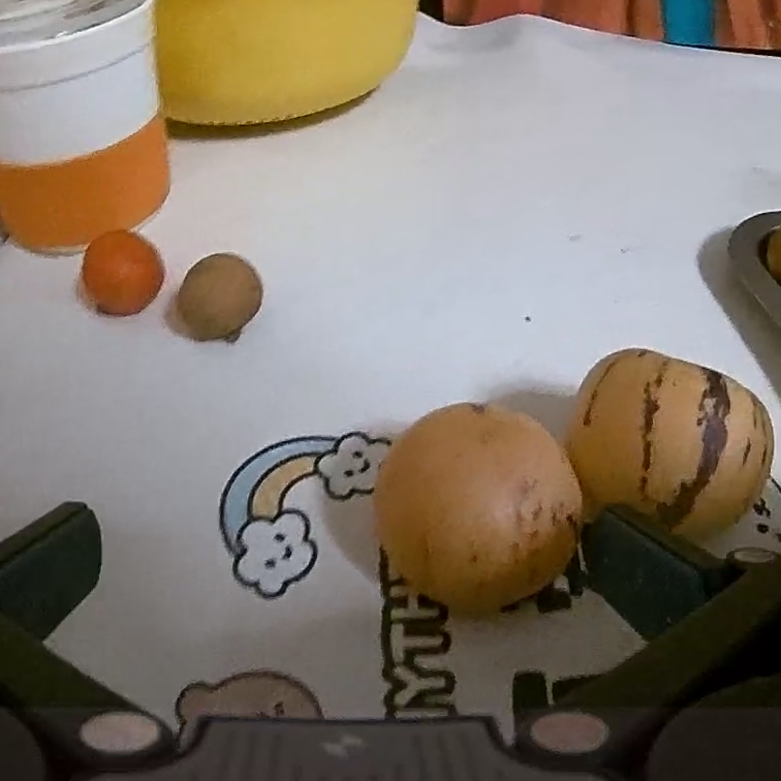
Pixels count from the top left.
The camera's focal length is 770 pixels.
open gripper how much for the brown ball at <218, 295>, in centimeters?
2.6 cm

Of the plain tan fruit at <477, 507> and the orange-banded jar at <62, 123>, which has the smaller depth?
The plain tan fruit

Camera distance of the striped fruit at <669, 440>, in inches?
5.9 in

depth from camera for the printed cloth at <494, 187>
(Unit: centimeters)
32.5 cm

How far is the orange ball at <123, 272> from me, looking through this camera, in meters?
0.255 m

